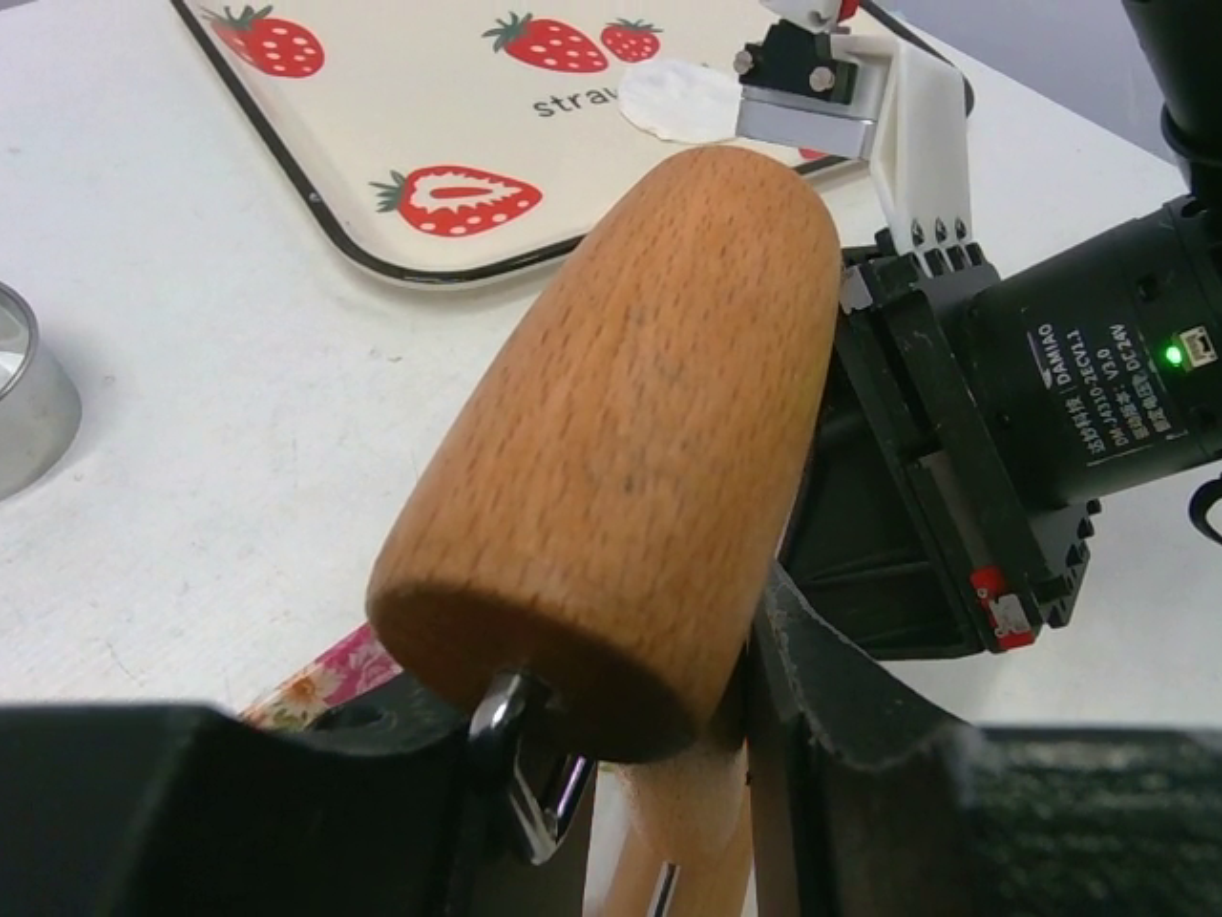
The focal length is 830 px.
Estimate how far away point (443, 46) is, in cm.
41.2
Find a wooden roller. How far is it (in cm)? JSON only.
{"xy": [631, 440], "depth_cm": 7.0}
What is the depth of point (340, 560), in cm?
25.6
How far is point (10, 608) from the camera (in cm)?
23.1
